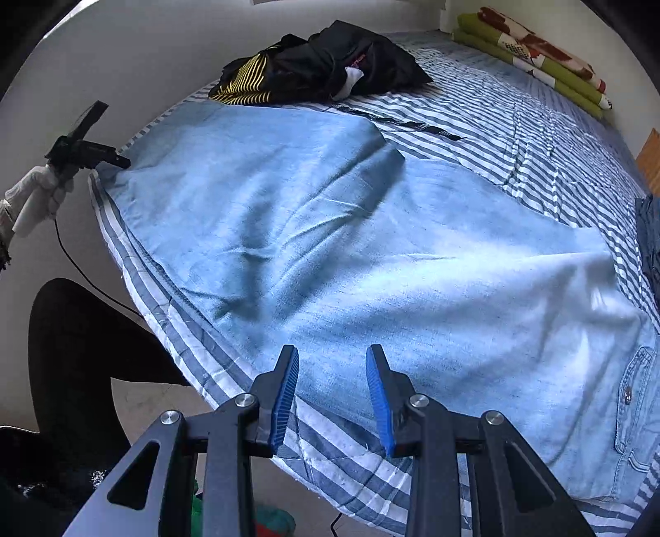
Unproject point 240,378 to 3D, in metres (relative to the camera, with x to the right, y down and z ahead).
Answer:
(-0.063, 0.065, 0.162)

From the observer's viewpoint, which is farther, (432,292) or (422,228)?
(422,228)

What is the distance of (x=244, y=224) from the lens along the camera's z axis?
0.201m

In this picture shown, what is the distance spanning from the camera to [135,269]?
20.8cm

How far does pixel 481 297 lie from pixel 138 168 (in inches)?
18.10

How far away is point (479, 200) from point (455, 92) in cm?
34.0

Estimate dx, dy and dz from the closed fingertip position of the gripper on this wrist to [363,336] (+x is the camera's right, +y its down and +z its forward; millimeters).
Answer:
(19, -4, 29)

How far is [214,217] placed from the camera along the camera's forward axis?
0.211 meters

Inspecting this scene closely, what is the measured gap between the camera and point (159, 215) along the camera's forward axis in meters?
0.225

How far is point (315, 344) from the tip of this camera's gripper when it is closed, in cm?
3.4

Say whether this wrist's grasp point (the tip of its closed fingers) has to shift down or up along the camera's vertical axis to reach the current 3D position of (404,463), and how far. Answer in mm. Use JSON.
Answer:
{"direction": "down", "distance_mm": 76}

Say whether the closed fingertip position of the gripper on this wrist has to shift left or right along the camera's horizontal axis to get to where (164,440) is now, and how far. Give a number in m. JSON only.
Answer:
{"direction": "left", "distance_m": 0.049}

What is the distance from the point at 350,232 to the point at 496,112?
1.368 feet

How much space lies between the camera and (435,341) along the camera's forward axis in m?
0.150

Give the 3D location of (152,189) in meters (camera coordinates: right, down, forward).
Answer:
(-0.222, -0.118, 0.246)

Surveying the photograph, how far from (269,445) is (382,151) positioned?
24.3cm

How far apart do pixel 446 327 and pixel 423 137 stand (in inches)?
9.69

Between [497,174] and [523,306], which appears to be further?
[497,174]

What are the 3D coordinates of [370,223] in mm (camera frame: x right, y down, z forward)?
(32, -49, 201)

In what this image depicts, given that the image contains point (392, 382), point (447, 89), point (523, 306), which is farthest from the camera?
point (447, 89)

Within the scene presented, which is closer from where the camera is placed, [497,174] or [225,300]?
[225,300]

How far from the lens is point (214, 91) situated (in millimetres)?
353

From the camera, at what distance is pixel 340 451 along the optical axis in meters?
0.137

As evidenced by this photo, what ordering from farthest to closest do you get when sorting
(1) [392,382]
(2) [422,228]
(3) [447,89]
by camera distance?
(3) [447,89] > (2) [422,228] > (1) [392,382]

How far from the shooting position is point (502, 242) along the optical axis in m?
0.185

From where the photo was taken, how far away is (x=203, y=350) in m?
0.171

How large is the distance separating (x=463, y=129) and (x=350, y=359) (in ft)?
1.114
